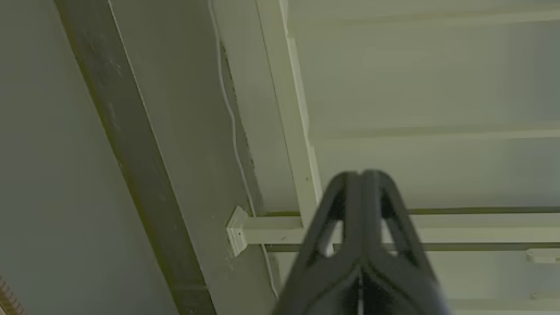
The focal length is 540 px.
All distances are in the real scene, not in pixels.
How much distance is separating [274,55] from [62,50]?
295mm

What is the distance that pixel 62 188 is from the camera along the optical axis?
2.356 feet

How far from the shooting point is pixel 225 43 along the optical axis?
1.08 metres

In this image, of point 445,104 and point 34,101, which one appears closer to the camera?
point 34,101

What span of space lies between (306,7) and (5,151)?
1.991 feet

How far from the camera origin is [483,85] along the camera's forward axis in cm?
102.1

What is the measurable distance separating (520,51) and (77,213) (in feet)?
2.67

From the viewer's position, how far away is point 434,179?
3.651 ft

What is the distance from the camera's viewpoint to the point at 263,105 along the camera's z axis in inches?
44.64

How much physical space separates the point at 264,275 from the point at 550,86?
2.436ft

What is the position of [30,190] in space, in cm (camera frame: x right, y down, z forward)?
(-29.7, 4.0, 66.5)

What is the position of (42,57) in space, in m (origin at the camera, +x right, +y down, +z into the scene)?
(-0.294, -0.126, 0.691)

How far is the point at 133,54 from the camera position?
0.75 metres

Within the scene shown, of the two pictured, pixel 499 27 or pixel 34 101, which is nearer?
pixel 34 101

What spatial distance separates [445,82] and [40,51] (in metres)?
0.72

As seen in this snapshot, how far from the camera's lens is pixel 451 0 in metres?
0.95

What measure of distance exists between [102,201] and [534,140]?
2.632 ft

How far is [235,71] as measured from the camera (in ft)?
3.64

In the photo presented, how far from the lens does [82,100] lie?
0.76 metres

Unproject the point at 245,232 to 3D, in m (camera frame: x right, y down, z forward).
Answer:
(-0.066, 0.149, 1.058)
